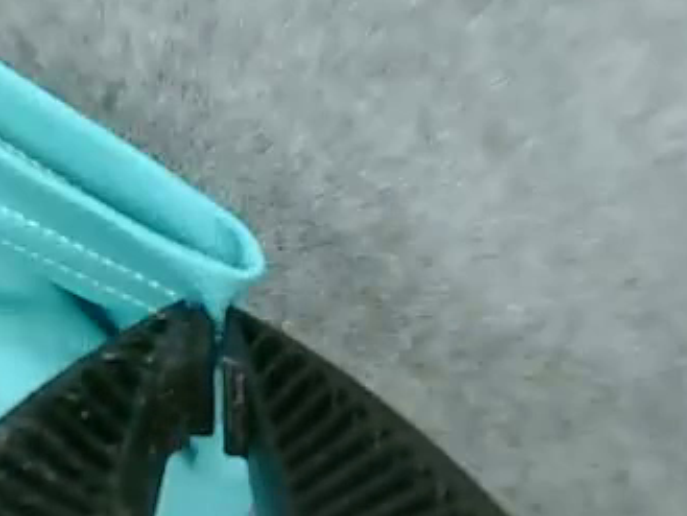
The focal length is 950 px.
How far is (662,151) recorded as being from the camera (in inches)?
9.87

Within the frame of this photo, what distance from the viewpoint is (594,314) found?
0.814ft

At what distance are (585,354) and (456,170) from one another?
0.058 m

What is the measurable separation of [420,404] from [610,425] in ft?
0.166

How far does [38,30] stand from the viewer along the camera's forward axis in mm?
212

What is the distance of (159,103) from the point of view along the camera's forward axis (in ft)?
0.720

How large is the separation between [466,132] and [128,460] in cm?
15.5

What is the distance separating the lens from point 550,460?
0.247 m

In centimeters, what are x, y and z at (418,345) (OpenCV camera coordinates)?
(1.8, 2.2, 23.7)

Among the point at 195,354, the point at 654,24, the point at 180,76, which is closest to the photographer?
the point at 195,354

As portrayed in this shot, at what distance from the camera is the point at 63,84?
214mm

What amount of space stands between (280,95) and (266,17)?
19mm

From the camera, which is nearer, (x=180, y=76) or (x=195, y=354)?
(x=195, y=354)

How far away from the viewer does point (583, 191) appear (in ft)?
0.807

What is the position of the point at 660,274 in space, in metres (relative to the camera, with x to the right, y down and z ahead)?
(0.081, 0.004, 0.252)

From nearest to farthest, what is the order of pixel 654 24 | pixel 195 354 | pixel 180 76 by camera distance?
pixel 195 354, pixel 180 76, pixel 654 24

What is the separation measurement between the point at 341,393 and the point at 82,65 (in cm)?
13.2

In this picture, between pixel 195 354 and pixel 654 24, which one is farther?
pixel 654 24

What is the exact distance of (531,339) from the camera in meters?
0.244

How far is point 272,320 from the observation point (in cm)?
22.7

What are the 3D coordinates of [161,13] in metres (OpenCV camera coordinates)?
(-0.043, -0.058, 0.219)

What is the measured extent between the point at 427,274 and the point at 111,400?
13.5 cm
